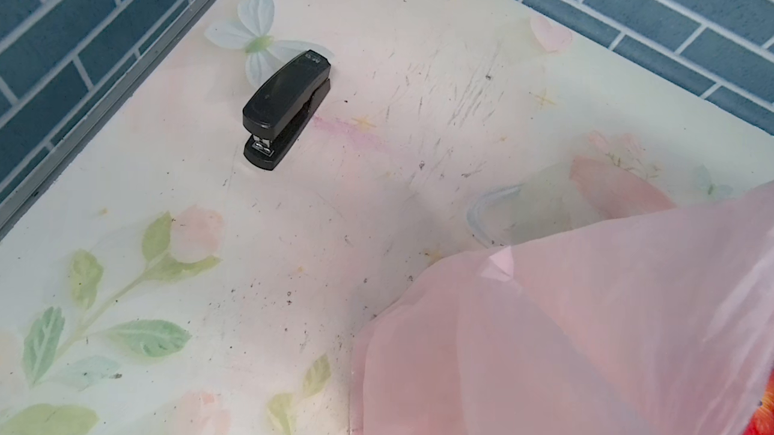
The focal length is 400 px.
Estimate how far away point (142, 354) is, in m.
0.283
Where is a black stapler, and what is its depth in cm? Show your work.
Location: (281, 106)
Opposite edges: (245, 157), (318, 53)
Span in pixels = √((318 - 245)² + (157 - 53)²) = 127 px
True span ≈ 10.8 cm
Depth = focal length × true span / span in pixels = 400 × 10.8 / 127 = 34.0 cm
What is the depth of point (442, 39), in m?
0.436
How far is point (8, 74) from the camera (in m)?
0.308
